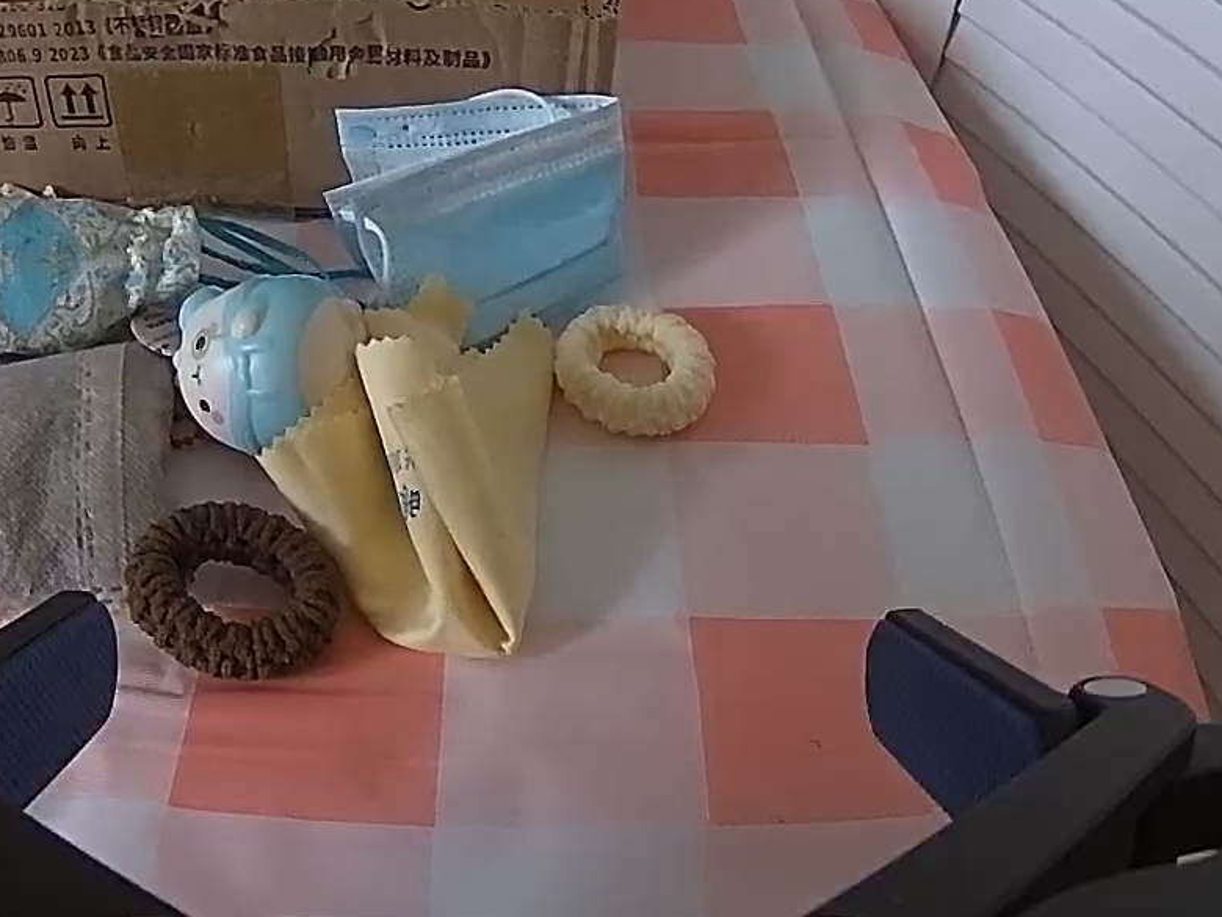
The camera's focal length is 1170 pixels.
- After a horizontal flip (left swapped with right), which half of the image would the part of the cardboard box @ (155,11) be in, left or right?
= right
- If x were measured rightward from the left edge, which of the grey cloth @ (60,436) and the image centre would have the higher x, the centre or the object?
= the centre
